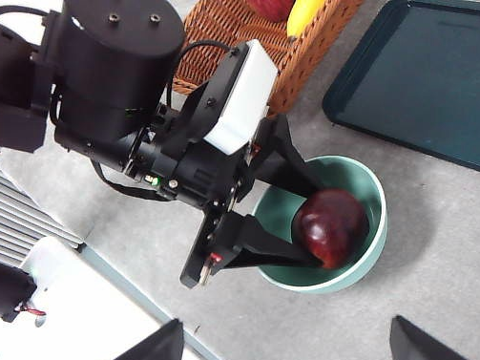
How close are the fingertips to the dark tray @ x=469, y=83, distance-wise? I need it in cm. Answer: 35.2 centimeters
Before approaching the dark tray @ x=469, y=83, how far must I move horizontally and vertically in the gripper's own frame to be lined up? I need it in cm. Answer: right by 16.6 centimeters / up by 5.2 centimeters
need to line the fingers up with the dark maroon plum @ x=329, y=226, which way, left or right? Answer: right
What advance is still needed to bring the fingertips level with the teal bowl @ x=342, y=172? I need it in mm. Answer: 234 millimeters
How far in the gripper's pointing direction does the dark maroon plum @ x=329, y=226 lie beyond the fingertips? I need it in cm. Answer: 18.1 centimeters
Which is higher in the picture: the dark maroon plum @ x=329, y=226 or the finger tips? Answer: the dark maroon plum @ x=329, y=226
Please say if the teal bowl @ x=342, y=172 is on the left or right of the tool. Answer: right
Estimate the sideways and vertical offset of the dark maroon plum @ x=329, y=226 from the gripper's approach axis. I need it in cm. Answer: right by 3.1 centimeters / down by 3.8 centimeters
